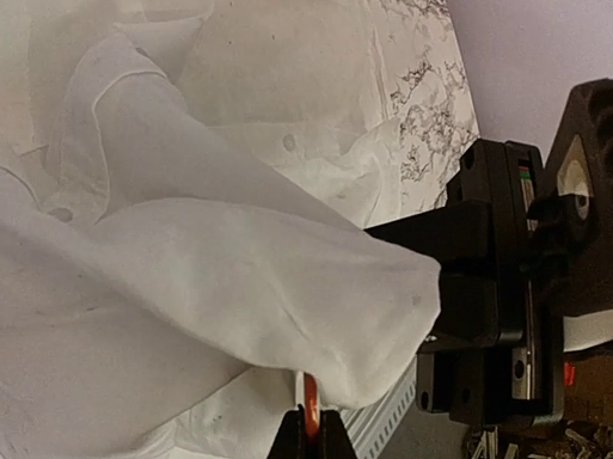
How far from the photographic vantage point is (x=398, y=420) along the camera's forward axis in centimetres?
42.3

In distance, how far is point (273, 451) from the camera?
0.074m

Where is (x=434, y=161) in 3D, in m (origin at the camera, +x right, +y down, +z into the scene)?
(0.162, -0.085, 0.488)

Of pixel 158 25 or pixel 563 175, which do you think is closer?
pixel 563 175

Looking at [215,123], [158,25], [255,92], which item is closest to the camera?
[158,25]

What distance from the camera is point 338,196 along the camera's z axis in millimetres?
318

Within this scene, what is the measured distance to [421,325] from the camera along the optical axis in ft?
0.303

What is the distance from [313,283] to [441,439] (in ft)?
1.901

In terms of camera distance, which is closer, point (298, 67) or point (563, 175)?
point (563, 175)

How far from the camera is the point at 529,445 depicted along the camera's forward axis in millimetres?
2554

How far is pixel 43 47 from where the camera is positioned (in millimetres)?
136

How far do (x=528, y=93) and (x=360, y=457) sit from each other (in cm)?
61.3

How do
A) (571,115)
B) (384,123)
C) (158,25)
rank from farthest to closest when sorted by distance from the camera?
(384,123), (158,25), (571,115)

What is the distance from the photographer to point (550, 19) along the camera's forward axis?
0.508 m

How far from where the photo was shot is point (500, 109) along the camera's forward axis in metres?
0.639

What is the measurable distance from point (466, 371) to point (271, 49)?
0.783ft

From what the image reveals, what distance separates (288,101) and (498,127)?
53.2 centimetres

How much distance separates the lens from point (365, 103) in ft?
1.127

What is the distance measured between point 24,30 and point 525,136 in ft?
2.383

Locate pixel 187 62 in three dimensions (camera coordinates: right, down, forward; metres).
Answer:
(-0.071, -0.098, 0.217)

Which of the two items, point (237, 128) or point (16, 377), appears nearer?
point (16, 377)

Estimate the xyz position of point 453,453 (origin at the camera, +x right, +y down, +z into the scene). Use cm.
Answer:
(25.2, 38.9, 59.4)

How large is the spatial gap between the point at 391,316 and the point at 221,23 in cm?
22.4
